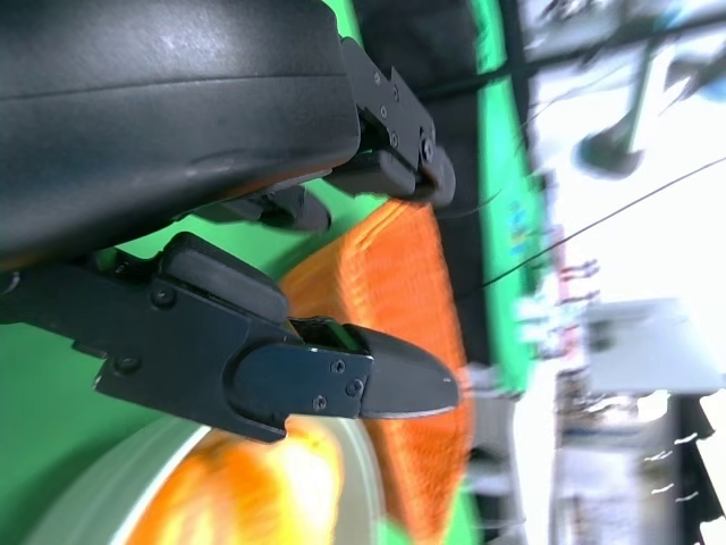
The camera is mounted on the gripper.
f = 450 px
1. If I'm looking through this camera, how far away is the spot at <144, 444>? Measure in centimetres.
16.9 cm
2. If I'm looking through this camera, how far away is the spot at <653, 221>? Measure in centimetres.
190.6 cm
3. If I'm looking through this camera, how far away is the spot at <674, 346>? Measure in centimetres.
129.0 cm
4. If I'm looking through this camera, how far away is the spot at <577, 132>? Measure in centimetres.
179.0 cm
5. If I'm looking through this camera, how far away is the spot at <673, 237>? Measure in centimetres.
192.1 cm
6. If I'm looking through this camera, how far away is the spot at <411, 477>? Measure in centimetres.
34.1 cm
